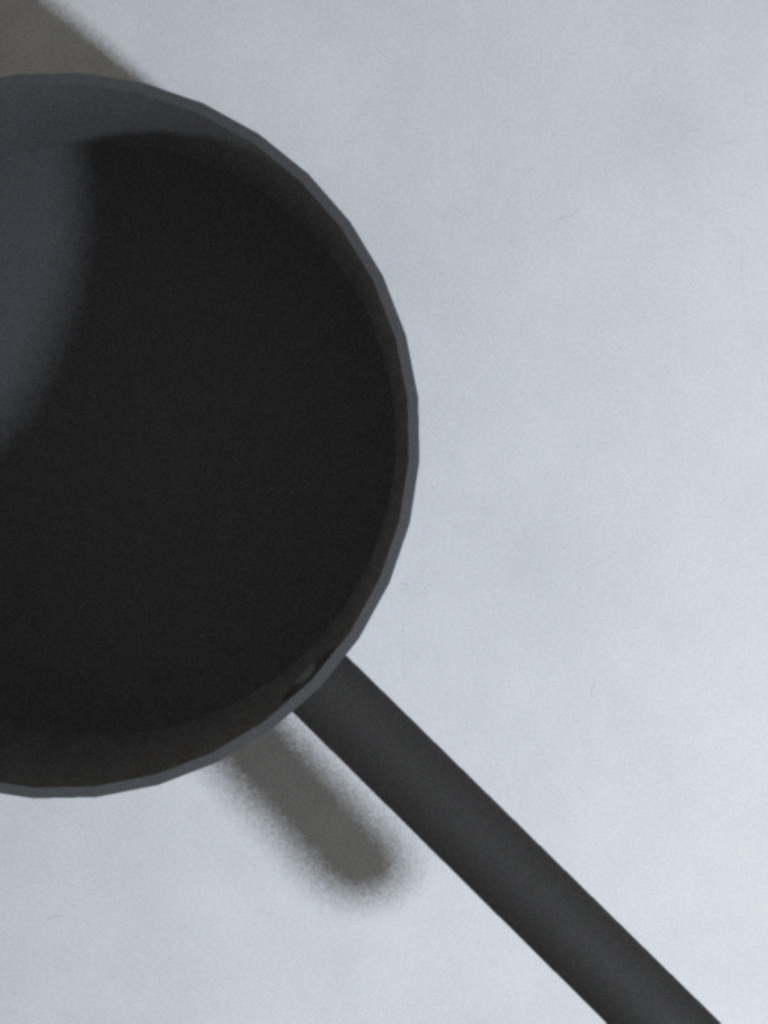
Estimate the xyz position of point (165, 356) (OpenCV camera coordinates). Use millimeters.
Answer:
(-69, -49, 841)

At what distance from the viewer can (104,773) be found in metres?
0.76

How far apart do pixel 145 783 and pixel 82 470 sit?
0.14 metres

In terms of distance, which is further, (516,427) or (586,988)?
(516,427)

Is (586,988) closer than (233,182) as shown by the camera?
Yes

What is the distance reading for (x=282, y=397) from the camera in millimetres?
841

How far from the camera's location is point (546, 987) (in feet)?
2.79

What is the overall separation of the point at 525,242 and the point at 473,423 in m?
0.06

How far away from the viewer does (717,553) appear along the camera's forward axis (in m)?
0.85

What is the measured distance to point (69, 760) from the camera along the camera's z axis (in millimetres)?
786

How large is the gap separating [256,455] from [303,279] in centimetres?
5.8

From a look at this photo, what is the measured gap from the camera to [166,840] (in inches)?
33.39

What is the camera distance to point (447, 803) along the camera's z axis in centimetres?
72.4

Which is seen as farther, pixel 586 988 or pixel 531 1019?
pixel 531 1019

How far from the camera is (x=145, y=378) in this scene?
84.1cm

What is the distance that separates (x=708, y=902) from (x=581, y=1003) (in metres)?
0.05

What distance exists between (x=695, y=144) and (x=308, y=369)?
14.2cm

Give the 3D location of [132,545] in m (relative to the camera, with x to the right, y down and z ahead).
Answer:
(-0.080, 0.011, 0.842)

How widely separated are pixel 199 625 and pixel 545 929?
0.18 meters

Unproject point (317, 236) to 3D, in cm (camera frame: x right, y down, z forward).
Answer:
(-2.1, -8.6, 83.1)

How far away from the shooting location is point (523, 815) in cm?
84.8
